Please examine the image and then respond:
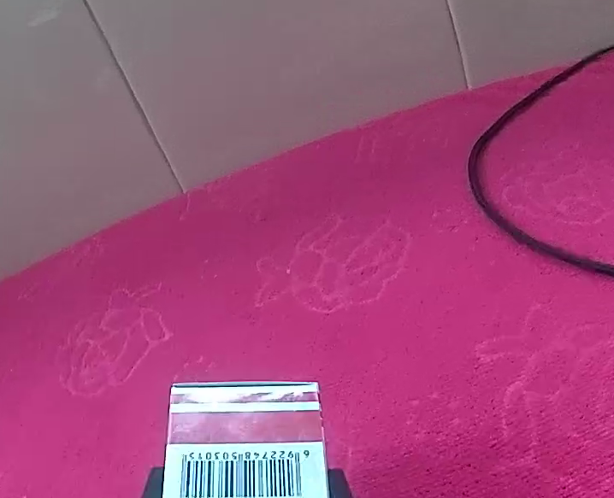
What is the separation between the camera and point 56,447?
18.0 cm

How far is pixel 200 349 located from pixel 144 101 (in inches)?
6.56

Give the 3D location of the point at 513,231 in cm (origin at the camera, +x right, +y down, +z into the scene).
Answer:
(8.1, -0.9, 19.6)

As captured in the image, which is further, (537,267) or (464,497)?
(537,267)

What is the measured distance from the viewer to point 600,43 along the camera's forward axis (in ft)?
1.038

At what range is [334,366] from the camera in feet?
0.570

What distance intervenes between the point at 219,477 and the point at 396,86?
277 millimetres

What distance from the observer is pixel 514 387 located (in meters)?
0.145

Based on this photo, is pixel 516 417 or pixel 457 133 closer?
pixel 516 417

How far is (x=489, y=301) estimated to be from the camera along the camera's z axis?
6.92 inches

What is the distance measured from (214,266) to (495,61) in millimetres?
225

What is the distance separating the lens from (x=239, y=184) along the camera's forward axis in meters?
0.307

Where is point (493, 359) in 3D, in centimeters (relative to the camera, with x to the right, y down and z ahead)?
(5.9, 3.2, 15.6)

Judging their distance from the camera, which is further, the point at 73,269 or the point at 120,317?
the point at 73,269

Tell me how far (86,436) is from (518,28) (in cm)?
33.8

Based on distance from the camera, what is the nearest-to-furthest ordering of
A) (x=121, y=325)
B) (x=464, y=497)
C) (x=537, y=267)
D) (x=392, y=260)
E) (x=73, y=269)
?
(x=464, y=497), (x=537, y=267), (x=392, y=260), (x=121, y=325), (x=73, y=269)

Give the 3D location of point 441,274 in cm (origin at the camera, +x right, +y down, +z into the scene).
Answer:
(5.1, 0.8, 19.4)

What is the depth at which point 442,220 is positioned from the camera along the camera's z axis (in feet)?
0.723

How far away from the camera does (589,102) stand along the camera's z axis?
0.270m

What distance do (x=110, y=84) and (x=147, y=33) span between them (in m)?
0.037

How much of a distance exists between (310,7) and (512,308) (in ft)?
0.676

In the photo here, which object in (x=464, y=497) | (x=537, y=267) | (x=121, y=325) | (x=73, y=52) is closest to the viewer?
(x=464, y=497)

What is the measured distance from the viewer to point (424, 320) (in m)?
0.178
